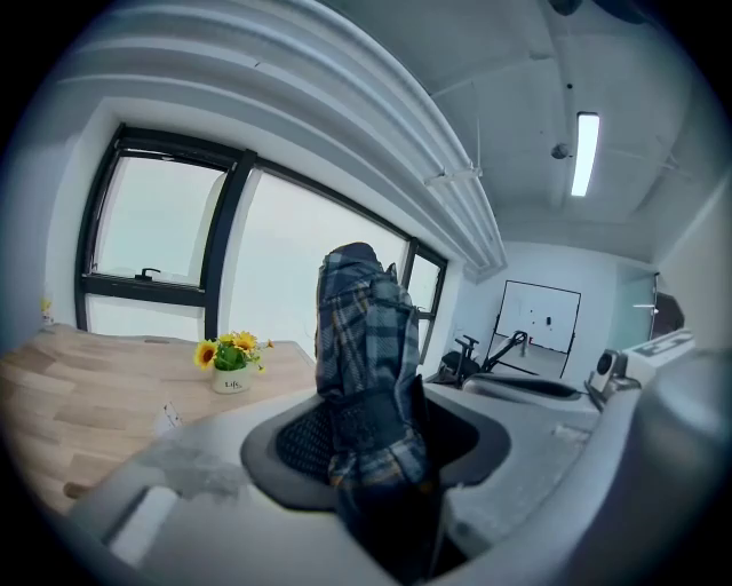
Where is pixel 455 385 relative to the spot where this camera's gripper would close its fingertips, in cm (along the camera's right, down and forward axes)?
(113.3, 111.0, 185.7)

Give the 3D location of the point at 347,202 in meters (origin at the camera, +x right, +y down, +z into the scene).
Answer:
(-0.164, -0.737, 1.253)

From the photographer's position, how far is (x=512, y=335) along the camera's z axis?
1.525 metres

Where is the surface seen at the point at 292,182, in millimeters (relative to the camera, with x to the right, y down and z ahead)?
(-519, -778, 1007)

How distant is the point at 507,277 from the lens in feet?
7.896

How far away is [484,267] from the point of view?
268.6cm

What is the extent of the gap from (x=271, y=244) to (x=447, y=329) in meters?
2.283

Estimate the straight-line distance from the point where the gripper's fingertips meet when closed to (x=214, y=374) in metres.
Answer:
0.549

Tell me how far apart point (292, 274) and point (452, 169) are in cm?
130.1

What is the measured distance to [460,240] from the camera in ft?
6.680

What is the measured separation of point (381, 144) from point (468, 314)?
2.793 metres

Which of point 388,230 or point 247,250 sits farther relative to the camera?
point 388,230

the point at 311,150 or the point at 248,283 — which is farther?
the point at 248,283

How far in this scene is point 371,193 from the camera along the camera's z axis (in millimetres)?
1122

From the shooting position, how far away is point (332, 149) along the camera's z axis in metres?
0.823

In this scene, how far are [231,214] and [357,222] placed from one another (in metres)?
0.954

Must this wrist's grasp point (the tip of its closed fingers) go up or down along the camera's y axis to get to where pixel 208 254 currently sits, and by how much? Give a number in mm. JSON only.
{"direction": "up", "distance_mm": 280}

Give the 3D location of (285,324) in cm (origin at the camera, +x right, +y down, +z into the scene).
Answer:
(-60.3, 20.9, 118.4)

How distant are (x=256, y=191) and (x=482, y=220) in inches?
75.49

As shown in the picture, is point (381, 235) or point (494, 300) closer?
point (381, 235)

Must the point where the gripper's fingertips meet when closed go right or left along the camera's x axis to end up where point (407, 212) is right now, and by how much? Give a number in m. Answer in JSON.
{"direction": "right", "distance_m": 0.315}

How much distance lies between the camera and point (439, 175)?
0.991m

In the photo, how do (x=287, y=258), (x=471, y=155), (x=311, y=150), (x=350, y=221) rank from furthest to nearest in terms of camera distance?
(x=471, y=155)
(x=350, y=221)
(x=287, y=258)
(x=311, y=150)

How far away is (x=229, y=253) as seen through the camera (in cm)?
87.0

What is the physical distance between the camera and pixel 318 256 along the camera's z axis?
126.2 centimetres

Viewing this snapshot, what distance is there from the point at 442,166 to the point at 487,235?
121.7 cm

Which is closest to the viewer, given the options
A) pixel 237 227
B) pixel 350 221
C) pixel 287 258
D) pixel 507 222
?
pixel 237 227
